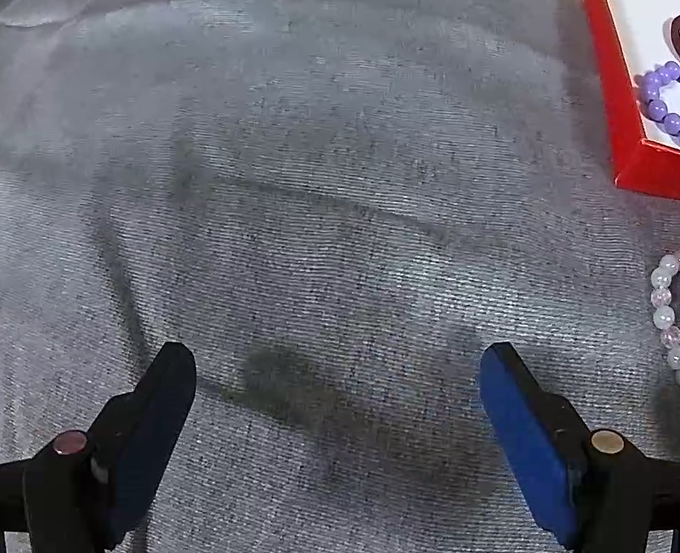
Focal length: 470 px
Say how far pixel (x=316, y=11) is from the grey blanket at (x=258, y=161).
A: 147 millimeters B: 36 millimeters C: 92 millimeters D: 57 millimeters
-> C
Estimate the distance from the camera to pixel (x=605, y=457).
A: 40 millimeters B: 70 millimeters
-> B
Give an estimate of the distance between pixel (x=512, y=488) and pixel (x=313, y=222).
A: 11 millimeters B: 105 millimeters C: 24 millimeters D: 50 millimeters
-> B
distance from camera to the grey blanket at (x=258, y=161)?
A: 166 millimeters B: 114 millimeters
-> A
